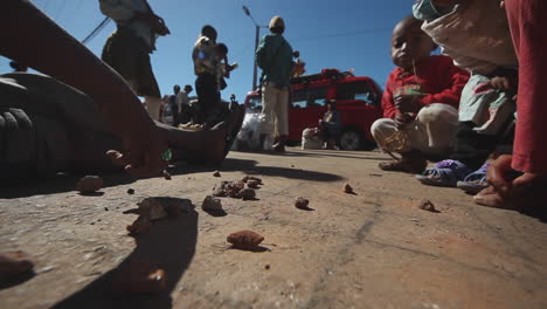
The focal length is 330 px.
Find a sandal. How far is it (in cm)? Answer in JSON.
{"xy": [444, 173], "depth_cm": 99.6}
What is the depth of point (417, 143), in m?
1.28
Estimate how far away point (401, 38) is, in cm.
132.7
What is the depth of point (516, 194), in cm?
72.0
